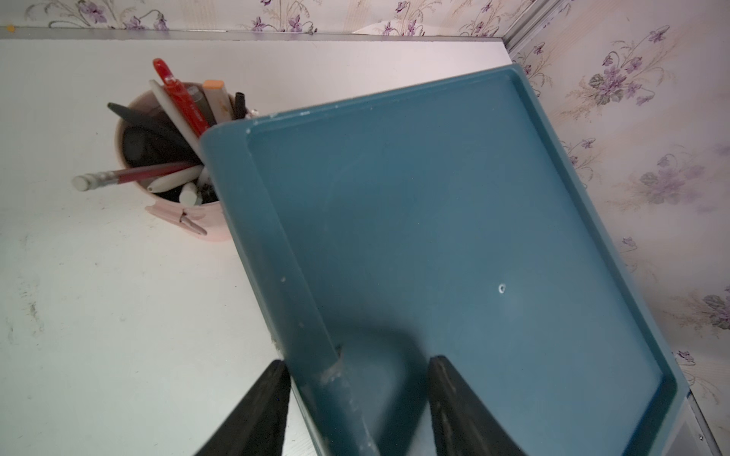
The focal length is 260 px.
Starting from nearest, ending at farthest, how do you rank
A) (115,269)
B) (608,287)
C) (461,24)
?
(608,287), (115,269), (461,24)

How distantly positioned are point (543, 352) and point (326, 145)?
13.9 cm

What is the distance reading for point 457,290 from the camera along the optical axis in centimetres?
11.6

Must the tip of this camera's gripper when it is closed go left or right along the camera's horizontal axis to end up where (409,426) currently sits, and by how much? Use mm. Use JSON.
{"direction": "right", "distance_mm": 18}

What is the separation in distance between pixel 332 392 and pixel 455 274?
0.070 m

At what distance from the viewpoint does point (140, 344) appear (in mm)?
237

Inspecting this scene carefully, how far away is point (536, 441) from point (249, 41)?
0.485 metres

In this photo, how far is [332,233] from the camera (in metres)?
0.100

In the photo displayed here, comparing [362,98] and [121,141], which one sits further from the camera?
[121,141]

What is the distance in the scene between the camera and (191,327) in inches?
9.97

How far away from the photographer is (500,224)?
0.136m

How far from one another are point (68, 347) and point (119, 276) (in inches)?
2.45

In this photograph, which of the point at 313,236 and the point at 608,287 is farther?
the point at 608,287

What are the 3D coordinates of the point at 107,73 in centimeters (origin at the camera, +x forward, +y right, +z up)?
(28.7, -28.6, 16.0)

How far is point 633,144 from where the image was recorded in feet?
1.682

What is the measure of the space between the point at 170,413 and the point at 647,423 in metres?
0.347

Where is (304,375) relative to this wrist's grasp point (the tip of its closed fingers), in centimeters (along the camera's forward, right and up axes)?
(-1.8, -1.7, 0.8)

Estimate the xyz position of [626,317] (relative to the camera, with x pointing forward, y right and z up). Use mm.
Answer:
(155, 162, -53)

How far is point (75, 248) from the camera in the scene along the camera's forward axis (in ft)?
0.781

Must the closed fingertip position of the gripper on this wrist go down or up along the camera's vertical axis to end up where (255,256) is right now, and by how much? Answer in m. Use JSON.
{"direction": "up", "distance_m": 0.041}

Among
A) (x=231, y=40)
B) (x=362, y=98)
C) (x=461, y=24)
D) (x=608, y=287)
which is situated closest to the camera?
(x=362, y=98)

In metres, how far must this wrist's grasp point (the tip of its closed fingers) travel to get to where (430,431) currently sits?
0.035

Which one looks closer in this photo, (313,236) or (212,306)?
(313,236)

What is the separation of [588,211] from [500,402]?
4.95 inches

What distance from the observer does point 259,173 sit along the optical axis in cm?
9.5

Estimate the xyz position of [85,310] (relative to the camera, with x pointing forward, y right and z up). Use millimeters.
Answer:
(230, -248, -72)

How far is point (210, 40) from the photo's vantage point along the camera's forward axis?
35.0 centimetres
